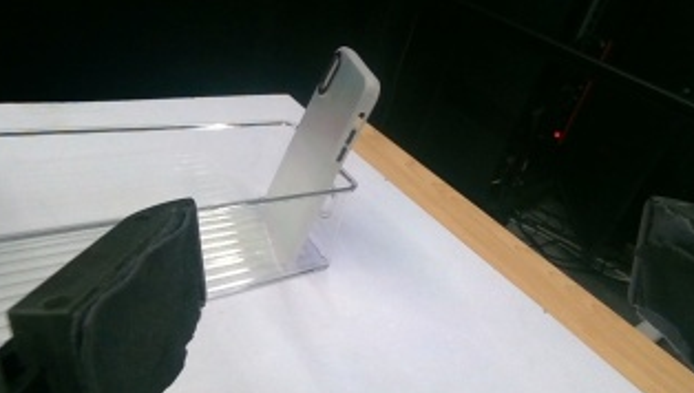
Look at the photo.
What's the spatial distance between the surface at (211, 325) and the surface at (211, 107)? Round it. Answer: 0.31 m
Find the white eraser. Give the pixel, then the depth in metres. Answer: I can't see the white eraser here.
Of the white phone and the surface at (491, 56), which sits deeper in the scene? Answer: the surface at (491, 56)
Pick the nearer of the tray near (230, 248) and the surface at (615, 131). Answer: the tray near (230, 248)
